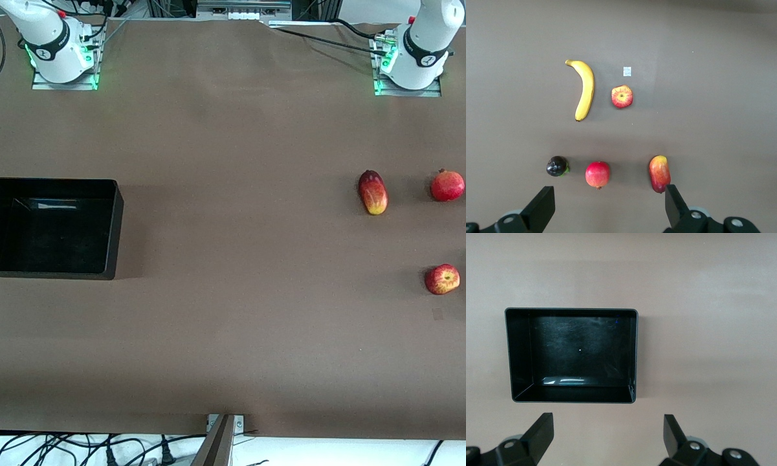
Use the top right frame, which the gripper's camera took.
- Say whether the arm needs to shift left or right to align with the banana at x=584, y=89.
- left
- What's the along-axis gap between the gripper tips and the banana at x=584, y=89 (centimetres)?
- 41.0 centimetres
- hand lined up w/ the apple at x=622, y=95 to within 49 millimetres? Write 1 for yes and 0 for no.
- 0
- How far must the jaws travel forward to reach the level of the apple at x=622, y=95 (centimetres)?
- 39.5 centimetres
